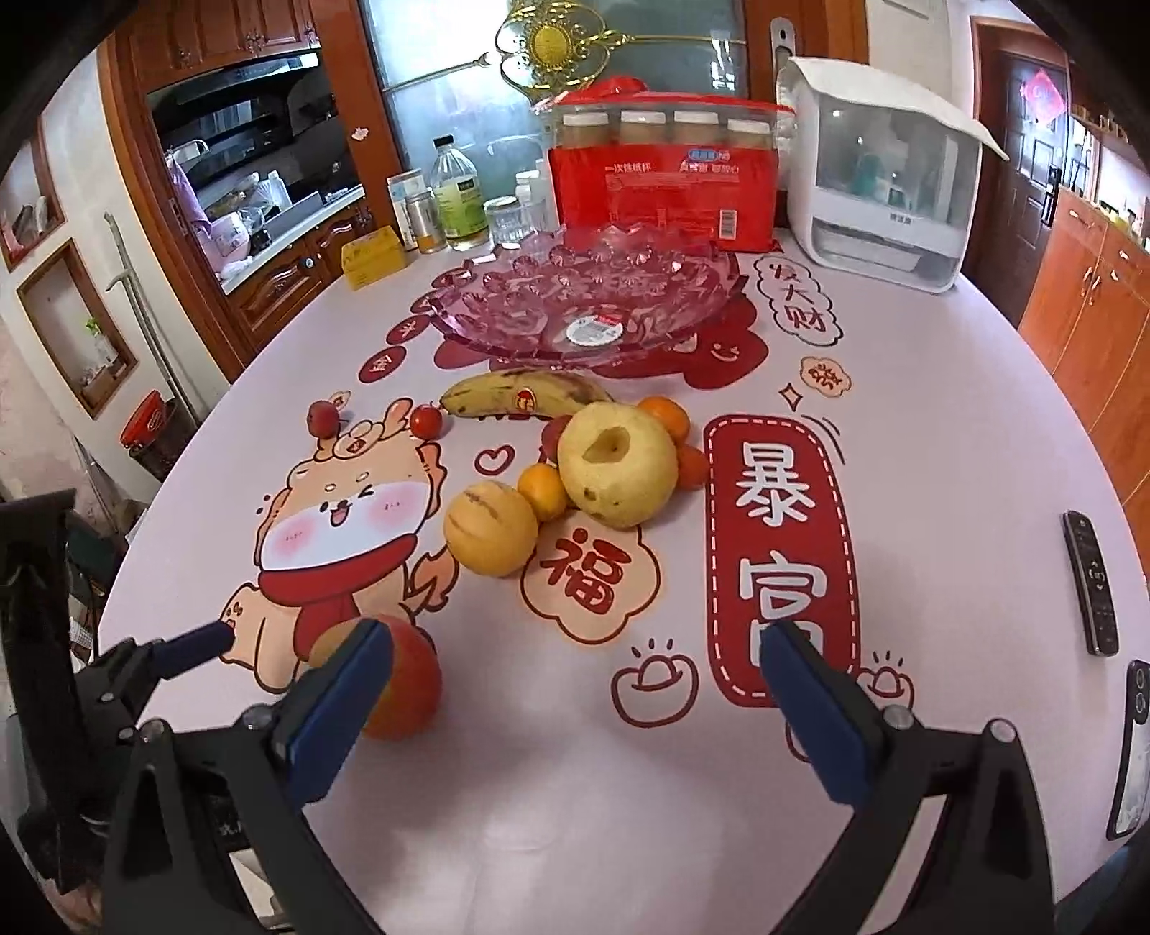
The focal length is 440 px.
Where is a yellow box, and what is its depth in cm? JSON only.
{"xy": [374, 256], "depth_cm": 57.0}
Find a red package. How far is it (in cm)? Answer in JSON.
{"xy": [665, 188], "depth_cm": 42.8}
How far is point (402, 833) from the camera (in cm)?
16.8
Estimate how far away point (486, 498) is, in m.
0.226
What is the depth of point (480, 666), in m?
0.225
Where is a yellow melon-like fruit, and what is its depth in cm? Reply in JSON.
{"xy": [491, 529], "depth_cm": 22.1}
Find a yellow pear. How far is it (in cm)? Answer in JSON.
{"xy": [619, 464], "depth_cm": 22.9}
